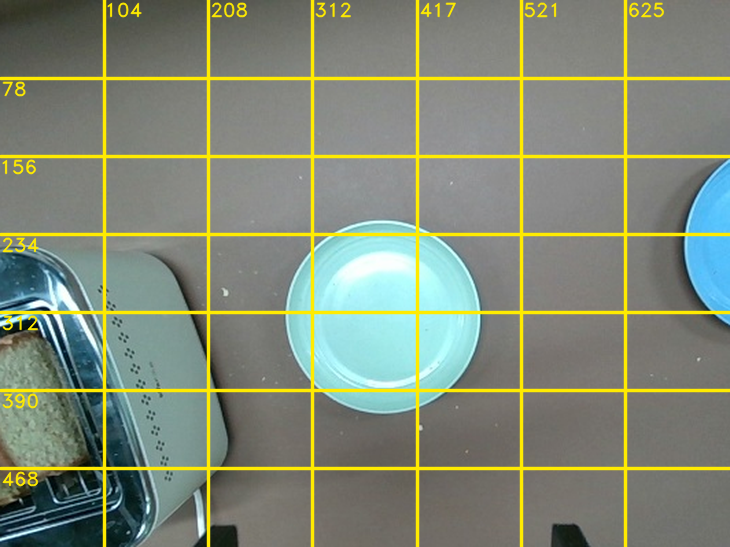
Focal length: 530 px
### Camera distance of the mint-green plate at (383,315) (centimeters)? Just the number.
56.3

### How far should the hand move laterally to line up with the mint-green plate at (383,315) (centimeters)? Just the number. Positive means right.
-3.9

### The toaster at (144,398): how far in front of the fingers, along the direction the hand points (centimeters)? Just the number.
26.5

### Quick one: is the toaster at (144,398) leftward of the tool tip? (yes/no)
Yes.

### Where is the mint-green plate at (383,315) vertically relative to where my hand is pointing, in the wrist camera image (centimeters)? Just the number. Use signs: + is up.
4.7

